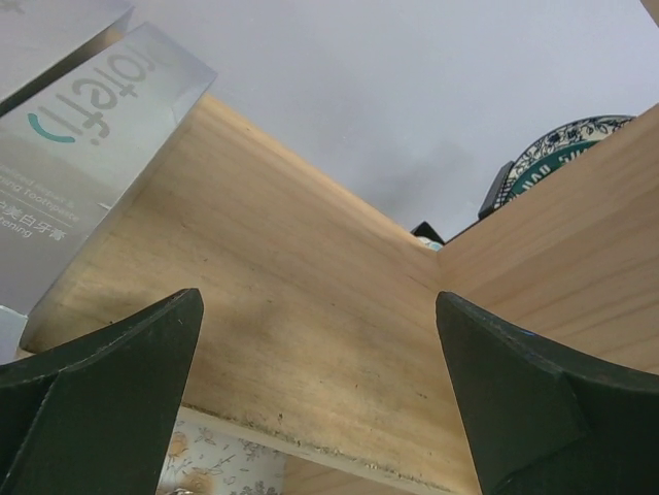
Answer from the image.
**Using depth, how far is the spot at (569, 182) from the spot at (264, 243)?
a) 21.7 centimetres
b) 13.2 centimetres
c) 35.8 centimetres**
a

**How far into the scene is the spot at (517, 268), counting from the camera?
a) 28.2 centimetres
b) 45.9 centimetres**
a

**Now find how far the spot at (110, 274) is from the spot at (314, 55).
a) 59.8 centimetres
b) 38.5 centimetres**
b

**Report the depth value at the spot at (264, 243).
a) 85.4 centimetres
b) 11.8 centimetres
c) 22.9 centimetres
d) 44.2 centimetres**
c

**Where along the depth axis is the spot at (478, 150), counting from the camera?
a) 143.2 centimetres
b) 66.0 centimetres
c) 14.0 centimetres
d) 30.4 centimetres**
b

**Does the spot at (110, 274) lie beyond 9 centimetres of the camera?
a) Yes
b) No**
a

